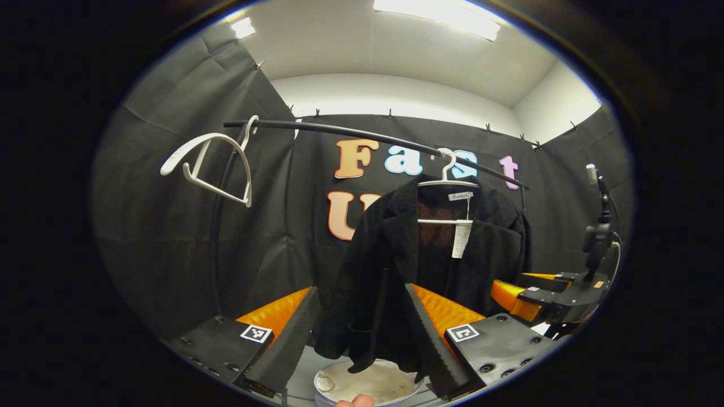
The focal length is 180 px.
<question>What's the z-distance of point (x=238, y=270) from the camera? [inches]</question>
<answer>Approximately 26.0 in.</answer>
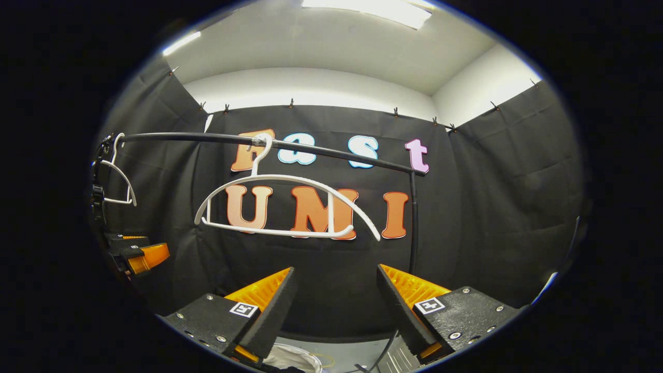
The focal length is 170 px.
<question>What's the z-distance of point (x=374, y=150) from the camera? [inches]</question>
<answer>Approximately 40.6 in.</answer>
